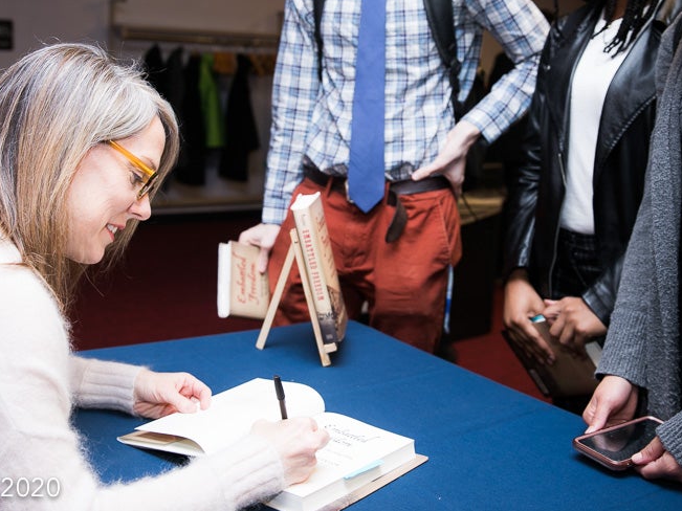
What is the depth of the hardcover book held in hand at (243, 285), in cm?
180.4
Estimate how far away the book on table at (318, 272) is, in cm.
155.3
